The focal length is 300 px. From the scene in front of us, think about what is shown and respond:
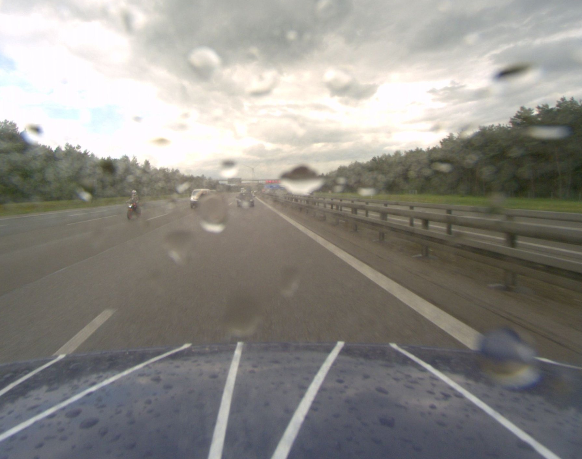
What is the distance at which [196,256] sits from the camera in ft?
24.5

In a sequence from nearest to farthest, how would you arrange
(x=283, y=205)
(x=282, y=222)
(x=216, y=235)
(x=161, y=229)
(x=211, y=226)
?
(x=216, y=235)
(x=161, y=229)
(x=211, y=226)
(x=282, y=222)
(x=283, y=205)

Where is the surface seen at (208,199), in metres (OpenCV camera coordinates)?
(-8.07, -2.86, 26.96)

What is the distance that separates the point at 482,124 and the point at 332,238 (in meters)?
69.1

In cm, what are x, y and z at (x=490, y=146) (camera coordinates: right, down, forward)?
(3587, -1599, 6094)

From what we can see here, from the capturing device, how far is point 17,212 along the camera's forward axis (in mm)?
23039

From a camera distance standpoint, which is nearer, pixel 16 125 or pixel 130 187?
pixel 16 125

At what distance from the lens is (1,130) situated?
41.1 m

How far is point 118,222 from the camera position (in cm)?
1521

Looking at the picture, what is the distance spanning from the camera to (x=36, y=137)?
45.8 m

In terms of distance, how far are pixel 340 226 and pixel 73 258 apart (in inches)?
380

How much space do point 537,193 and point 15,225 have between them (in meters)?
73.4

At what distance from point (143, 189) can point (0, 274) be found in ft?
241

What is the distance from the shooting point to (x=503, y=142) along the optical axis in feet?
191

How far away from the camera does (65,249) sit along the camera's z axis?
321 inches

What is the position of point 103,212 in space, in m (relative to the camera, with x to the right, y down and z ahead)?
(-16.54, -1.41, 23.51)

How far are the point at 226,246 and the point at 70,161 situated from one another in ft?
202

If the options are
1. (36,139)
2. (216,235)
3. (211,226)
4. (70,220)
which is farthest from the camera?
(36,139)

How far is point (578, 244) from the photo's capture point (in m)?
6.77

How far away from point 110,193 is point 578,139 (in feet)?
253

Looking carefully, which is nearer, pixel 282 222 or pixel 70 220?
pixel 282 222

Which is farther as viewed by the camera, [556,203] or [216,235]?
[556,203]

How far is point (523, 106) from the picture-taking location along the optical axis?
55.8 metres
